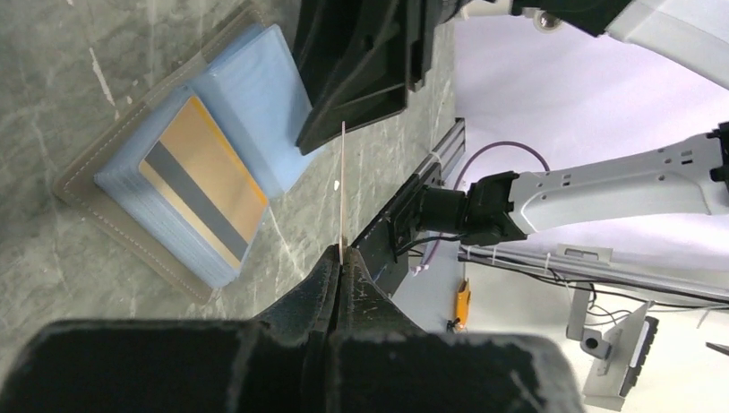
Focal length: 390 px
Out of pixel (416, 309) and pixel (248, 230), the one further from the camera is pixel (416, 309).
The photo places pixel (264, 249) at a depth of 11 inches.
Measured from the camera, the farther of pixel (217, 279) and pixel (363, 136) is pixel (363, 136).
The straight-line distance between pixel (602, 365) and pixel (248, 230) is 35 inches.
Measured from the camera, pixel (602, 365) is 32 inches away.
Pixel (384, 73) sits 10 inches from the camera.
